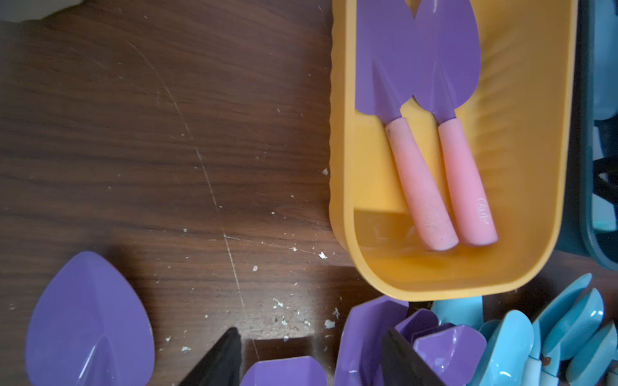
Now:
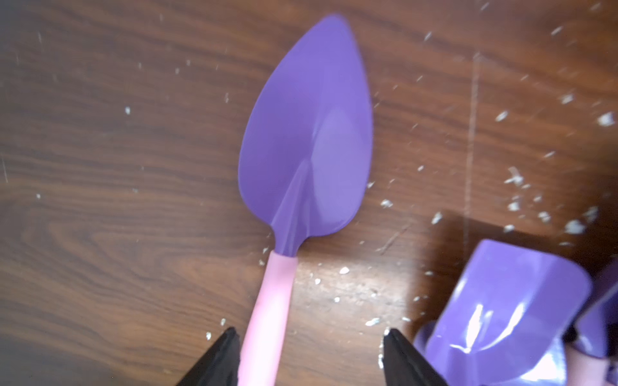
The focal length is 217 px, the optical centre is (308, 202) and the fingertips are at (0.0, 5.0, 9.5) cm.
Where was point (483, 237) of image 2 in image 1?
[261, 357]
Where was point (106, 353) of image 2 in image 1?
out of view
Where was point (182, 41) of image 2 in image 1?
out of view
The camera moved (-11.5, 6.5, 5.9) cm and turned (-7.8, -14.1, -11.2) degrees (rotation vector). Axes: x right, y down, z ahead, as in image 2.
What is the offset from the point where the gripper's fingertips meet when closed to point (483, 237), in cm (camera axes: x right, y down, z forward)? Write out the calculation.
Match in image 1: (261, 357)
Lens distortion: small
Without the rotation = (261, 357) rotated by (7.8, 14.1, 11.2) degrees = (293, 306)
Parallax in x = 293 − 483 = -190 px
Pixels from centre = 293 − 308 = -15 px
Depth = (focal length × move right − pixels from centre × move ahead) ÷ parallax = (217 × (-11.5) − (-15) × 5.9) ÷ (-190) = (-2495.5 − (-88.5)) ÷ (-190) = -2407 ÷ (-190) = 12.7 cm
Right of the camera ≈ 10.3 cm
Down from the camera ≈ 1.9 cm
Offset = (right, down, depth) − fingertips = (10.3, 1.9, 12.7) − (0.0, 5.0, 9.5) = (10.3, -3.1, 3.2) cm
Between the fingers? no
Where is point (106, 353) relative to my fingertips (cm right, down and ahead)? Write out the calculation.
Match in image 1: out of view, so can't triangulate
Depth by eye ≈ 15.8 cm
Right of the camera ≈ -14.9 cm
Down from the camera ≈ 10.4 cm
Offset = (right, down, depth) − fingertips = (-14.9, 10.4, 15.8) − (0.0, 5.0, 9.5) = (-14.9, 5.4, 6.3) cm
Between the fingers? no
